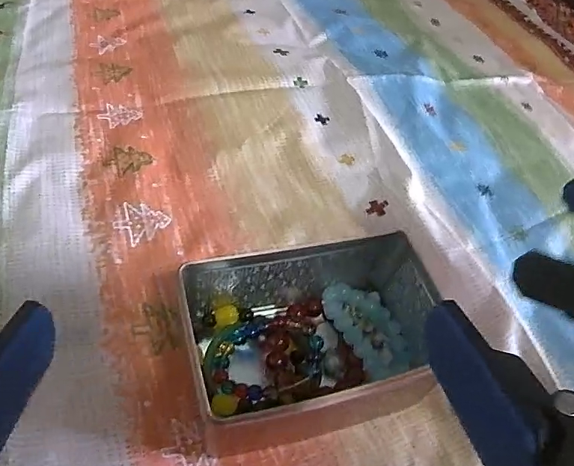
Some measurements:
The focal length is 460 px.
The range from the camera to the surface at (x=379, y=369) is 0.27 m.
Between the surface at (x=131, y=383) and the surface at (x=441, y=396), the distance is 0.20 m.
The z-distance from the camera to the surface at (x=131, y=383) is 0.25 m.
